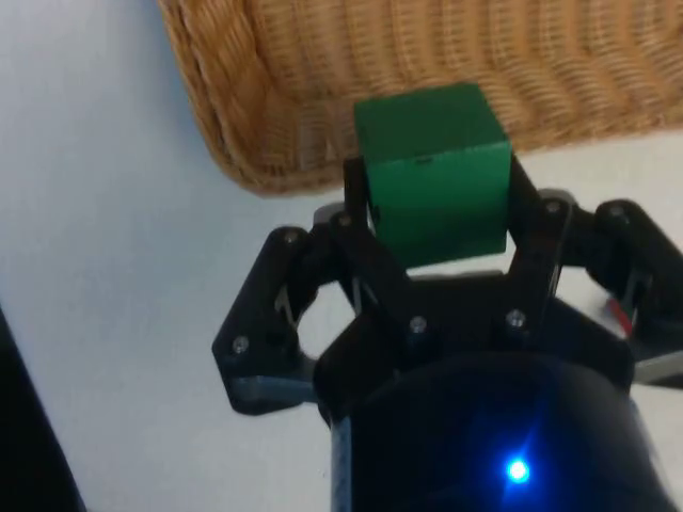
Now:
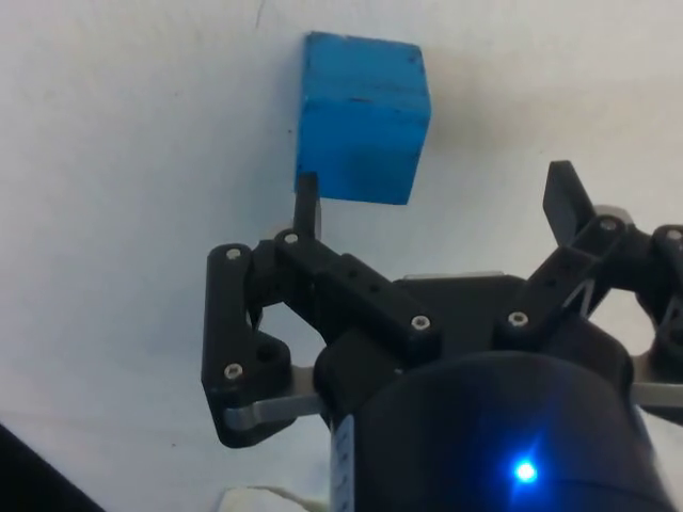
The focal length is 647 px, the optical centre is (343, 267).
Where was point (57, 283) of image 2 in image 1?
[222, 468]
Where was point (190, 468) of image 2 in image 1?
out of view
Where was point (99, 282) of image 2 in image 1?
[251, 469]
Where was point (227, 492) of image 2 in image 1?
out of view
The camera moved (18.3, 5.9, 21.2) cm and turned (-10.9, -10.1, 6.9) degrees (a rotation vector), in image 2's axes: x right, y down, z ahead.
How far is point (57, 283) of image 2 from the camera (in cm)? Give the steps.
Match in image 1: (222, 468)
Lens distortion: small
Without the rotation = (222, 468) rotated by (10.9, 10.1, -6.9) degrees = (356, 343)
Shift in x = 356 - 57 = 299 px
Pixels from centre = 356 - 343 = 13 px
Depth = (focal length × move right - pixels from centre × move ahead) / shift = (647 × 18.3 - 13 × 21.2) / 299 = (11840.1 - 275.6) / 299 = 11564.5 / 299 = 38.7 cm
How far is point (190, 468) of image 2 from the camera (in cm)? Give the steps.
Match in image 1: out of view, so can't triangulate
Estimated depth ≈ 57.5 cm
